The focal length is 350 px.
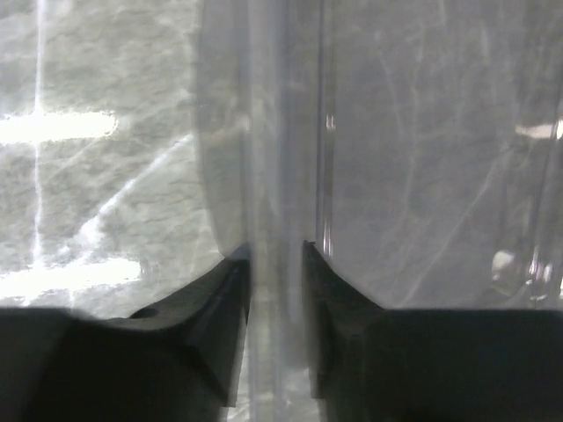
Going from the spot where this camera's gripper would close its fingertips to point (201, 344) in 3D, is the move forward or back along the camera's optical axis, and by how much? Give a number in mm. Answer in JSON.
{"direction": "back", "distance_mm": 82}

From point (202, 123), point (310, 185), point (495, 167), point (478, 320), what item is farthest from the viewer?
point (495, 167)

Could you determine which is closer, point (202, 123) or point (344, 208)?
point (202, 123)

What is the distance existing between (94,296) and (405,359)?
0.727ft

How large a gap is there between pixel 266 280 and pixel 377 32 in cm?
17.2

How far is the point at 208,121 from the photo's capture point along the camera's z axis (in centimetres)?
19.9

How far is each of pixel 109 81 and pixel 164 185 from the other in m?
0.062

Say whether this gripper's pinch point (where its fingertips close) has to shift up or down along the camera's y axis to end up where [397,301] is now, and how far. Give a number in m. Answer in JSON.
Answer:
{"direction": "down", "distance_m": 0.052}

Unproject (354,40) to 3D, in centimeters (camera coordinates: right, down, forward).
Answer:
(4.0, -10.1, 20.7)

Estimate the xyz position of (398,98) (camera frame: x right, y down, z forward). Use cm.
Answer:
(7.1, -7.1, 22.2)

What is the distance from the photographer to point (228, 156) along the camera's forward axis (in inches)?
8.13

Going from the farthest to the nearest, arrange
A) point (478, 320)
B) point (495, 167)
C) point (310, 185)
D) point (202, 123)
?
point (495, 167), point (310, 185), point (202, 123), point (478, 320)

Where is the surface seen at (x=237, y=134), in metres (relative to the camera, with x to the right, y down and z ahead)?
(-0.030, -0.044, 0.205)

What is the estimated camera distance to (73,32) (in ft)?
0.569

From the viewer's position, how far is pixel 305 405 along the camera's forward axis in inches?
10.43

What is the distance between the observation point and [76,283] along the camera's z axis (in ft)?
0.667

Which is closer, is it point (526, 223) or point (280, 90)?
point (280, 90)

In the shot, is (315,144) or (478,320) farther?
(315,144)

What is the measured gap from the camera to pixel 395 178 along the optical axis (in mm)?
236

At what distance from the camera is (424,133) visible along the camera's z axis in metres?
0.233

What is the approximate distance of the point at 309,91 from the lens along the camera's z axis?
8.20 inches

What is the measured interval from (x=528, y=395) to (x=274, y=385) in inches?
9.99

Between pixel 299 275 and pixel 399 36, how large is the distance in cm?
16.6

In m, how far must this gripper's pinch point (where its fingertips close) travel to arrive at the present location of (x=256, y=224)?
0.073

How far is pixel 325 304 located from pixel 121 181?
0.158m

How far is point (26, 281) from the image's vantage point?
0.197 m

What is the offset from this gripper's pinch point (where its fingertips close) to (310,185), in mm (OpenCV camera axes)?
(20, -34, 73)
